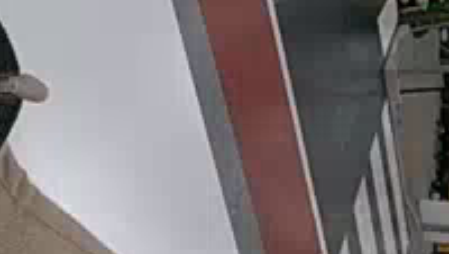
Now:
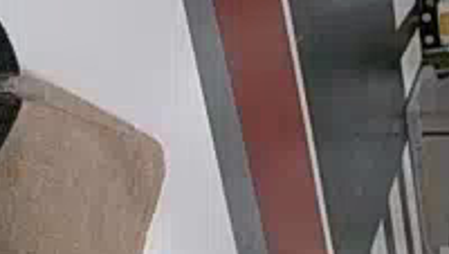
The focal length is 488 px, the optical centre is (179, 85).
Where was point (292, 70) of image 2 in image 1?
[271, 31]
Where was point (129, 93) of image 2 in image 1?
[102, 23]
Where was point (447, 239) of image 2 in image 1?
[427, 192]
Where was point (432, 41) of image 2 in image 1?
[407, 0]
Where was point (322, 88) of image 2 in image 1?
[301, 49]
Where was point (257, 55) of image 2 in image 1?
[235, 16]
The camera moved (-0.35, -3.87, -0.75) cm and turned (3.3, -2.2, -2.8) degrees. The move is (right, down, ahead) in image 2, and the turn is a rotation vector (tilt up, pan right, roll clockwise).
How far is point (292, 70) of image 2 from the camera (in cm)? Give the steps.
Match in image 1: (271, 31)
Lens distortion: small
Corrected for the turn = (271, 31) rotated by (-3.3, 2.2, 2.8) degrees = (292, 64)
Shift in y = 64 - 70 = -6 px, too small to triangulate
Depth by eye ≈ 300.1 cm
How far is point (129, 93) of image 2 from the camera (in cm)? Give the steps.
Match in image 1: (102, 23)
Lens distortion: small
Corrected for the turn = (102, 23) rotated by (-3.3, 2.2, 2.8) degrees = (124, 48)
Shift in y = 48 - 93 = -45 px
Pixels from centre = 48 - 85 = -37 px
Depth = (focal length * move down - pixels from centre * move ahead) / shift = (488 * (-3.87) - (-37) * (-0.75)) / (-45) = (-1888.56 - 27.75) / (-45) = -1916.31 / (-45) = 42.6 cm
